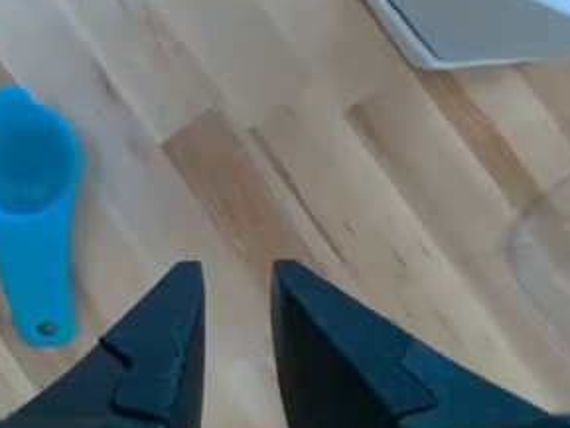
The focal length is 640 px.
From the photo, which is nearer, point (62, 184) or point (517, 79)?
point (62, 184)

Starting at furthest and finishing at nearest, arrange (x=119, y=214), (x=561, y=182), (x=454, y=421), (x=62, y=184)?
(x=561, y=182), (x=119, y=214), (x=62, y=184), (x=454, y=421)

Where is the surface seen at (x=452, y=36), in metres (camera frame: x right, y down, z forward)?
(0.074, -0.080, 0.298)

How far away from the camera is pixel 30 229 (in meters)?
0.31

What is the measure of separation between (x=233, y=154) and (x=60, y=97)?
0.332 feet

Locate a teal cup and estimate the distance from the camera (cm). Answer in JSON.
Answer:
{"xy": [16, 176], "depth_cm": 31.9}

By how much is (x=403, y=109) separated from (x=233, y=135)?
92 millimetres

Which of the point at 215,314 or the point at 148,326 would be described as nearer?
the point at 148,326

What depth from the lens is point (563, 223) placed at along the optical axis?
1.189 feet

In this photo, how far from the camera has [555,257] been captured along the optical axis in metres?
0.36

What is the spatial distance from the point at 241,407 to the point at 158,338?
0.29m

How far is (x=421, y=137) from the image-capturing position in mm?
355

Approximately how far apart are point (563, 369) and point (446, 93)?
157 mm

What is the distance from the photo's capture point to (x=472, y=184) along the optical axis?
1.176 feet

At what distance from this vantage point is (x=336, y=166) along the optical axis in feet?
1.15

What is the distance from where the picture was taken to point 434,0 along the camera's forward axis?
268mm

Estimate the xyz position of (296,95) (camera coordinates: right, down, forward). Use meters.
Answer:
(0.005, -0.064, 0.349)

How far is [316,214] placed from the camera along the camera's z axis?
0.35 meters
